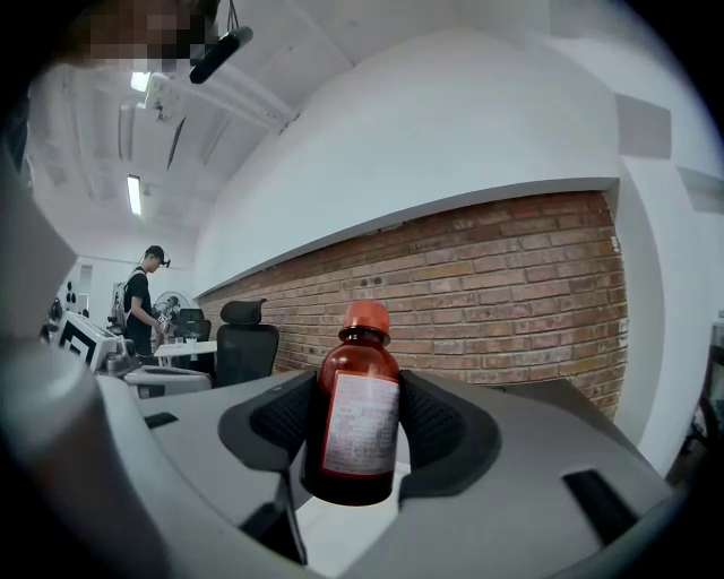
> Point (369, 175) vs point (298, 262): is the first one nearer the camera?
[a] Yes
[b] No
a
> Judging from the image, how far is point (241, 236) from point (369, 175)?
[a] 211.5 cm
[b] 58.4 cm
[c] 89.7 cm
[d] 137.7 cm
d
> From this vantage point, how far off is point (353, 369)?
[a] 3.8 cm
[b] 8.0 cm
b
